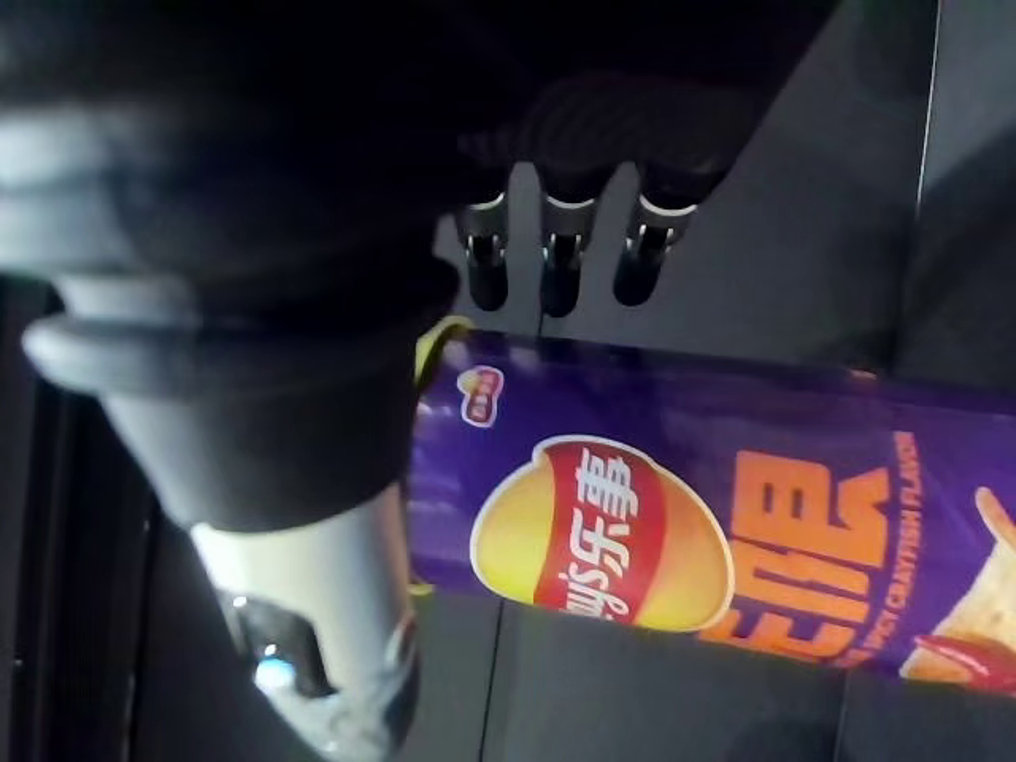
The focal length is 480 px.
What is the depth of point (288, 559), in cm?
6.2
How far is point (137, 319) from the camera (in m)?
0.05
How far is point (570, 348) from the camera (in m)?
0.10
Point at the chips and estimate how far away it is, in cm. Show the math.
Location: (716, 556)
Edge pixels: (703, 640), (746, 364)
Size in the image = √((746 - 703)² + (640 - 364)²) = 279 px
Actual size ≈ 5.6 cm
Distance = focal length × actual size / size in the image = 480 × 5.6 / 279 = 9.6 cm
